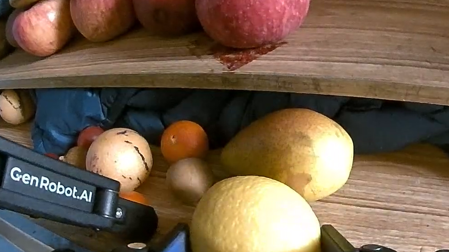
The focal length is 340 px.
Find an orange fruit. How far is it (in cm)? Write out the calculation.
Location: (183, 139)
Endpoints: (160, 144), (207, 137)
Size in the image = √((207 − 160)² + (144 − 137)²) = 48 px
Physical size ≈ 3.2 cm
Distance from the camera = focal length × physical size / size in the image = 340 × 3.2 / 48 = 22.7 cm
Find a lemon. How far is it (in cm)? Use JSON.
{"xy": [254, 234], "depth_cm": 11.9}
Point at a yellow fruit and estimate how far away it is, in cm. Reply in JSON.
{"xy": [297, 147], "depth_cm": 17.0}
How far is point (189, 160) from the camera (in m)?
0.208
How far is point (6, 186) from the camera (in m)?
0.101
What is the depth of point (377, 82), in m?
0.164
